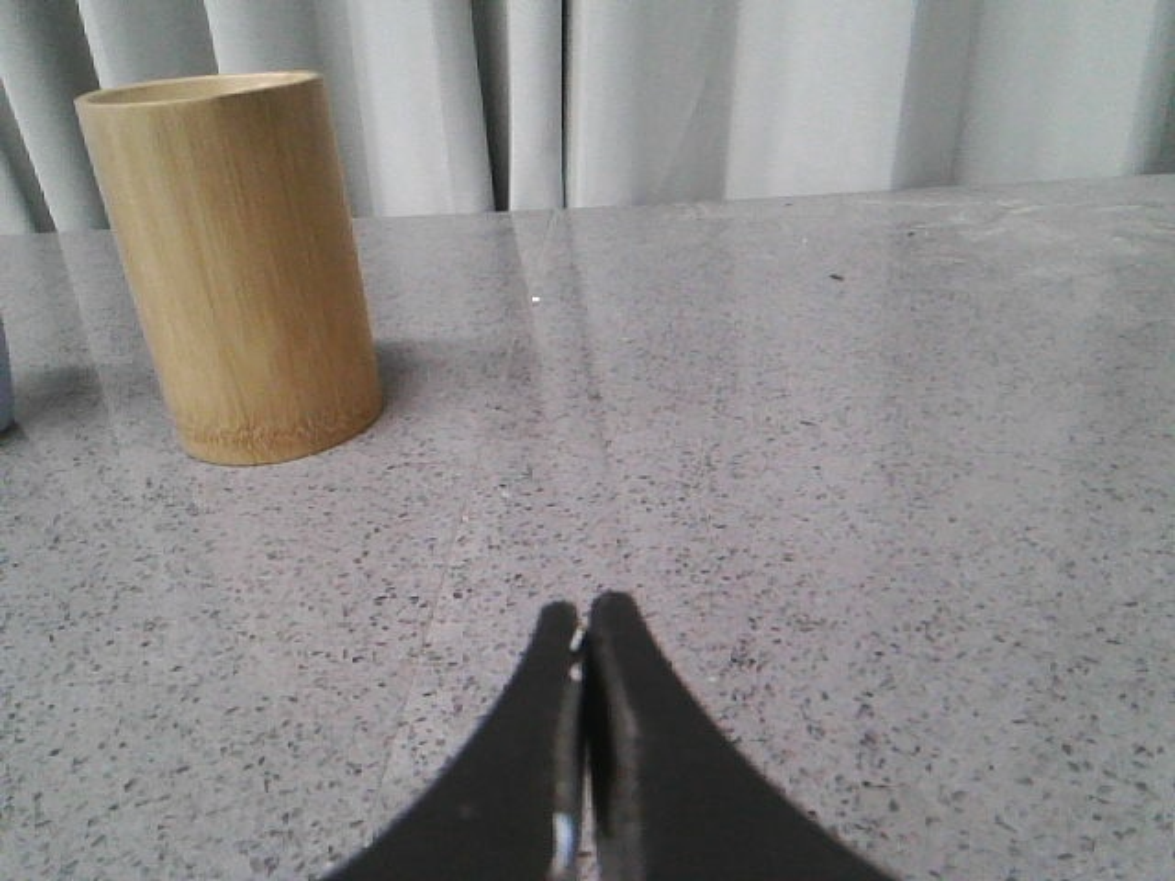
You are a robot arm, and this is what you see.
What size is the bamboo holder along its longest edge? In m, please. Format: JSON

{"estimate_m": 0.150}

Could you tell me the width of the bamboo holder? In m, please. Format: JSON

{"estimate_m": 0.078}

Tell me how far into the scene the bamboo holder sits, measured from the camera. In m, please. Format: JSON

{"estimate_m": 0.301}

